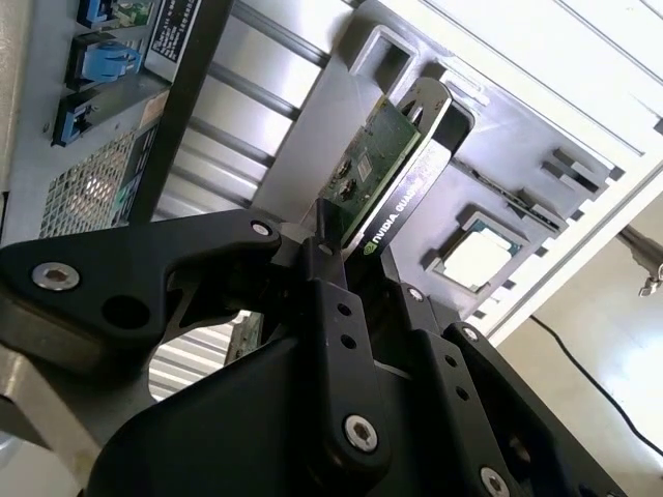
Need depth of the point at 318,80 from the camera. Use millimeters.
The point at 318,80 sits about 268mm away.

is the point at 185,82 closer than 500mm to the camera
Yep.

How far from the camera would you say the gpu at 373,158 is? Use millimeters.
Looks like 135mm.

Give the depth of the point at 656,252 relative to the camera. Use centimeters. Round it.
About 46cm.

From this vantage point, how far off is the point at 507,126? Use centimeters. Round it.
Maybe 28cm.

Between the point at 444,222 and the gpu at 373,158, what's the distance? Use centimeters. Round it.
20cm

